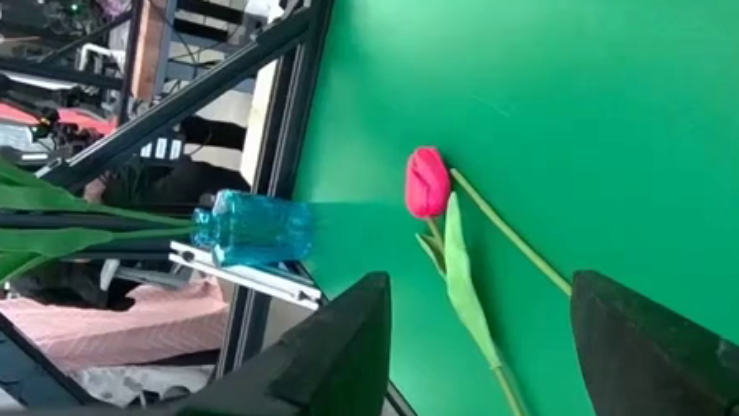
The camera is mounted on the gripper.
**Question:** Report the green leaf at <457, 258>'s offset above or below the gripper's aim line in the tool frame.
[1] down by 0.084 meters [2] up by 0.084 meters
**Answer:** 1

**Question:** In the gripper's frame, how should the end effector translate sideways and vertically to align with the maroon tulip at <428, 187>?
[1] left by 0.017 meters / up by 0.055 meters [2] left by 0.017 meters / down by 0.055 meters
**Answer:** 2

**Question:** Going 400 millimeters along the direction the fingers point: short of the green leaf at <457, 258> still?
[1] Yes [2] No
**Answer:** 2

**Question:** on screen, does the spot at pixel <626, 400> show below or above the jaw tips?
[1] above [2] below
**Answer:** 2

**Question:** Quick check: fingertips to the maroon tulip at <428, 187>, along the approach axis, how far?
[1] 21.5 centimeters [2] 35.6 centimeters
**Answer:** 1

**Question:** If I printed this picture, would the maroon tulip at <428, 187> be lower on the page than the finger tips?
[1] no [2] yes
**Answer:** 1

